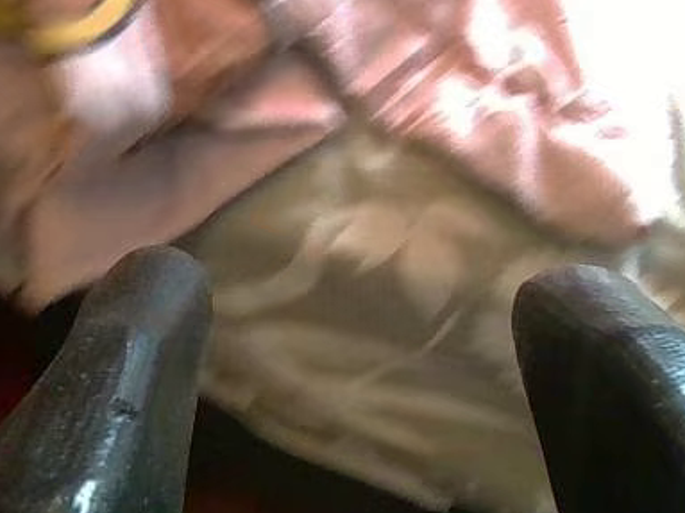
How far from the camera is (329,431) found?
18.68 inches

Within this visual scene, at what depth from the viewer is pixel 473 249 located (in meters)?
0.366

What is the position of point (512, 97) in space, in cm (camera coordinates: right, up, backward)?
(8.5, 8.0, -36.4)

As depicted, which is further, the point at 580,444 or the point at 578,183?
the point at 578,183

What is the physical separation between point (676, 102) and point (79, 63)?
12.44 inches

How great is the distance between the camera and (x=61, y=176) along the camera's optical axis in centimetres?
32.5

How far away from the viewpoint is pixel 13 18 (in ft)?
1.009

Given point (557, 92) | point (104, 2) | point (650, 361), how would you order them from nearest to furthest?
point (650, 361) < point (104, 2) < point (557, 92)

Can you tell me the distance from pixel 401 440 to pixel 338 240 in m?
0.158

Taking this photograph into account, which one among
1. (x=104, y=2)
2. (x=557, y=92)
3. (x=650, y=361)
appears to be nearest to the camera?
(x=650, y=361)

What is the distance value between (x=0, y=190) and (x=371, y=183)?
0.188 m

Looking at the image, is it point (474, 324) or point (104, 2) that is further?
point (474, 324)

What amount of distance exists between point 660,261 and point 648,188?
3.9 cm

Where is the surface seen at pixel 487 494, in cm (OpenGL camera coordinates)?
(9.6, -15.9, -48.5)

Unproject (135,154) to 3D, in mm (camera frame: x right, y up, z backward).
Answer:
(-101, 50, -347)

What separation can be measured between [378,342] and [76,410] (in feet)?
1.148

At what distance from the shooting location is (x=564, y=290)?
92mm

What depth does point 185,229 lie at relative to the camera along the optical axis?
14.50 inches

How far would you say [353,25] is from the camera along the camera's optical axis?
0.366 metres

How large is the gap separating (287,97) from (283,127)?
15 millimetres

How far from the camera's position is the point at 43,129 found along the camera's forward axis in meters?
0.312

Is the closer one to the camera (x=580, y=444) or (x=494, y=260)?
(x=580, y=444)

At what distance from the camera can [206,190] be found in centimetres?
36.0
